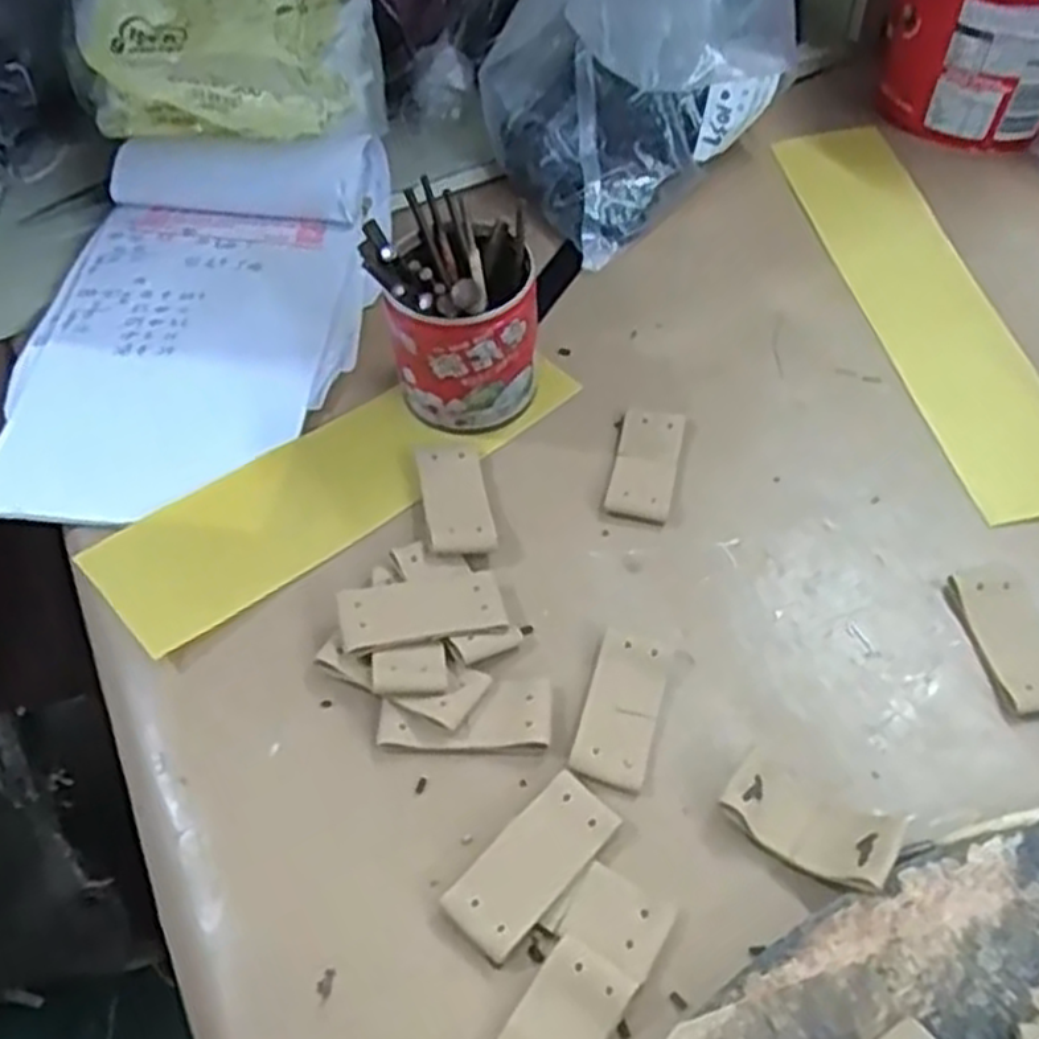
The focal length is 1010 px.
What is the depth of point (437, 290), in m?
0.412
